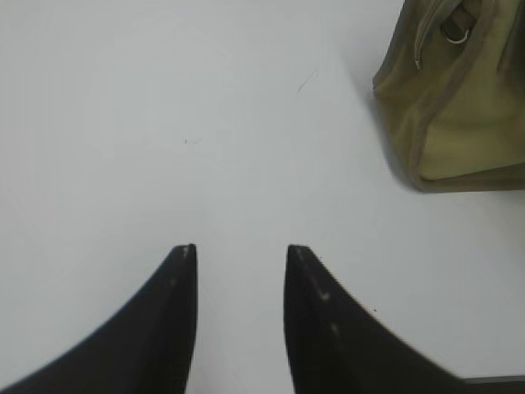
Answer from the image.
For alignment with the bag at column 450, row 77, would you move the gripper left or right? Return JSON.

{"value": "right"}

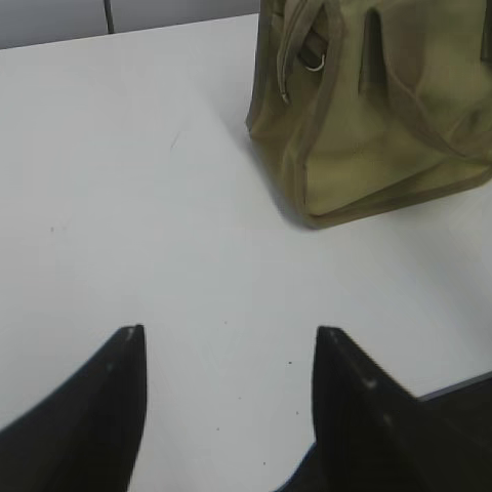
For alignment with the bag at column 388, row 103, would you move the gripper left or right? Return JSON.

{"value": "right"}

